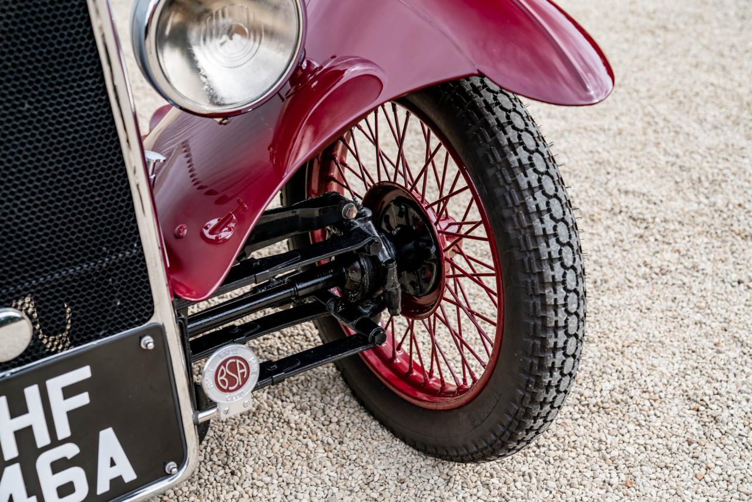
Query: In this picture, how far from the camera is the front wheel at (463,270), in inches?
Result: 69.3
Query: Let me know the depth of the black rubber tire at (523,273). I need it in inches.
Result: 61.9
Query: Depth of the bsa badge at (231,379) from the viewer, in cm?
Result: 155.1
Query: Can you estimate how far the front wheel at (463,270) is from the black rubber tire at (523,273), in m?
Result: 0.202
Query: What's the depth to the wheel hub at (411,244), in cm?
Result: 173.5
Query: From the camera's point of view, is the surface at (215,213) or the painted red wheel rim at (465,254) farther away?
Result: painted red wheel rim at (465,254)
